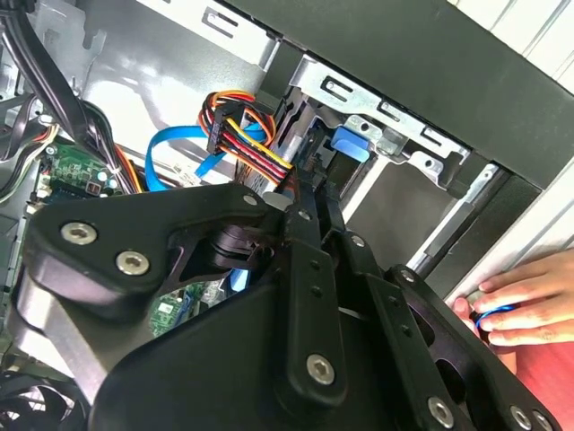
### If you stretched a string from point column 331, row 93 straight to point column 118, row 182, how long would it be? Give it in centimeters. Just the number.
17.5

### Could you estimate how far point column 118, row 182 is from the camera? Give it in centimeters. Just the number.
24.5

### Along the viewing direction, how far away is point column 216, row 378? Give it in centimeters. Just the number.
6.3

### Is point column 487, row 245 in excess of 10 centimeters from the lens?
Yes

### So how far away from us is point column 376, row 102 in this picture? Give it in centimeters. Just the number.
13.7

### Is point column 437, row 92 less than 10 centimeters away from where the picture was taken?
No

